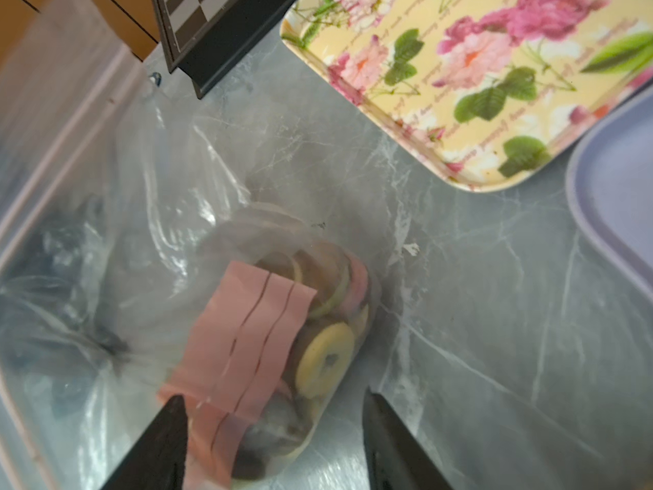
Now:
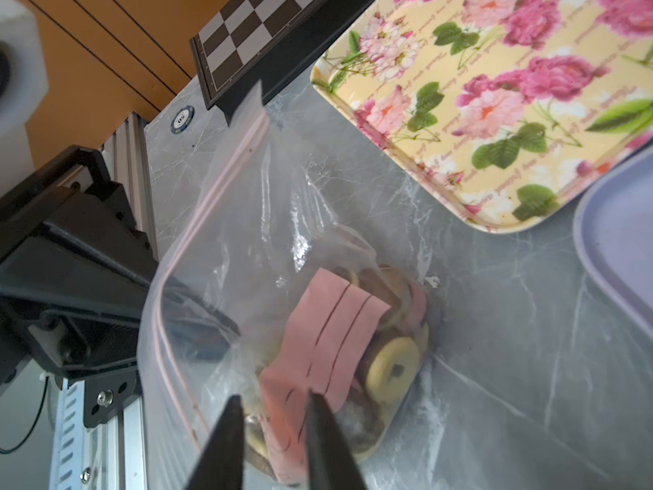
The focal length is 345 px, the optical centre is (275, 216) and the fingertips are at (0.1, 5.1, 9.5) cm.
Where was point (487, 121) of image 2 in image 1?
[470, 68]
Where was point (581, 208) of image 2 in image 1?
[575, 159]
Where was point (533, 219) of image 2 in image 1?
[521, 175]
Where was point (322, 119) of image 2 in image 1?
[294, 78]
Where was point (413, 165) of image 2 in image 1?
[390, 122]
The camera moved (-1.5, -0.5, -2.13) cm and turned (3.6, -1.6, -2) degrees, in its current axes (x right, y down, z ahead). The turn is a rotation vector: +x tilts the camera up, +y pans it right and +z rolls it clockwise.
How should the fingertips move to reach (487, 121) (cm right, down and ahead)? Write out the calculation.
In image 1: (470, 68)
Lens distortion: small, but non-square pixels can throw off triangulation
Depth ≈ 20.8 cm
Right of the camera ≈ 12.8 cm
Down from the camera ≈ -5.4 cm
From the fingertips = (right, down, depth) - fingertips = (12.8, -5.4, 20.8) - (0.1, 5.1, 9.5) = (12.7, -10.5, 11.3) cm
If I closed now, would that point be between the fingertips? no
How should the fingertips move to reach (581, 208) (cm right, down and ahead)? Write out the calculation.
In image 1: (575, 159)
Lens distortion: small, but non-square pixels can throw off triangulation
Depth ≈ 15.4 cm
Right of the camera = (x - centre x) × depth / focal length = (581 - 275) × 15.4 / 345 = 13.7 cm
Down from the camera = (y - centre y) × depth / focal length = (208 - 216) × 15.4 / 345 = -0.4 cm
From the fingertips = (right, down, depth) - fingertips = (13.7, -0.4, 15.4) - (0.1, 5.1, 9.5) = (13.6, -5.5, 5.9) cm
If I closed now, would that point be between the fingertips? no
